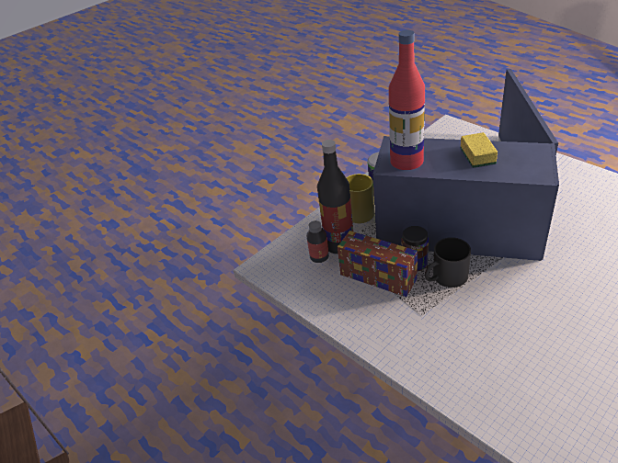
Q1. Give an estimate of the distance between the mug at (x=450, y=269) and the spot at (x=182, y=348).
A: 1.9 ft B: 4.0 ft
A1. B

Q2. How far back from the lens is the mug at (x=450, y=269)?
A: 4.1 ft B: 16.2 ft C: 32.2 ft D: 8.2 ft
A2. A

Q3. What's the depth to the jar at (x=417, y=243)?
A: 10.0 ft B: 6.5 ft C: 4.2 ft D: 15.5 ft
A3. C

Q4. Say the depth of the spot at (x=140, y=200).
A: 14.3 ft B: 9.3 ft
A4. B

